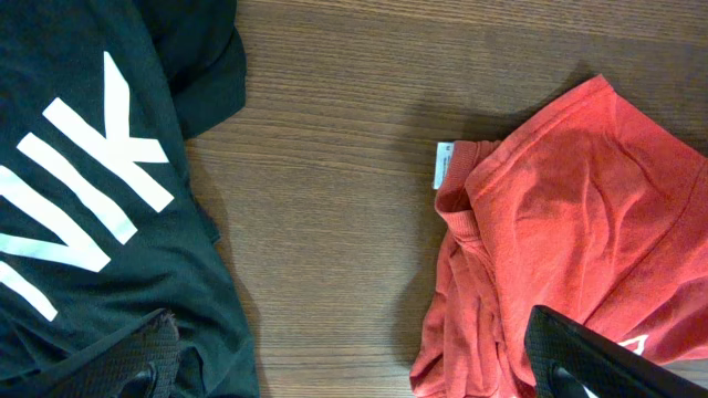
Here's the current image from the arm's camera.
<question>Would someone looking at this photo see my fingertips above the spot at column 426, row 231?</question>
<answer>No.</answer>
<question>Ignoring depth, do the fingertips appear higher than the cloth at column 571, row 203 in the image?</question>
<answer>No.</answer>
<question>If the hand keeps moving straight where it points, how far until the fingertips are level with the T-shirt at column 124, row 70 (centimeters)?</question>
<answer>That'd be 14.9 centimeters.</answer>
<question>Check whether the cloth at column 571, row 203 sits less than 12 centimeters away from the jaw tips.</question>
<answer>No.</answer>
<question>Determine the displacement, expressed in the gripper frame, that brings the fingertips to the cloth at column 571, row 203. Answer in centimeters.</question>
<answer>Shift 14.7 centimeters right, 3.7 centimeters down and 14.5 centimeters forward.</answer>
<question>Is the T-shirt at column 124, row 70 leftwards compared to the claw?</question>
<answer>Yes.</answer>
